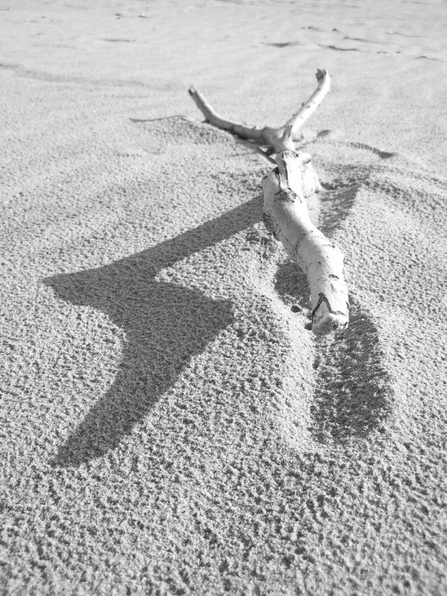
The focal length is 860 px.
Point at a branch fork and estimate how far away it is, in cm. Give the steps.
Position in the image: (295, 207)
Edge pixels: (194, 89), (336, 328)
Apparent size = √((336 − 194)² + (328 − 89)²) = 278 px
Real size ≈ 29.0 cm
Depth = focal length × real size / apparent size = 860 × 29.0 / 278 = 89.7 cm
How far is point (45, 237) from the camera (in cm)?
103.6
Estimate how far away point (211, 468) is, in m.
0.73
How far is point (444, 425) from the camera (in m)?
0.75
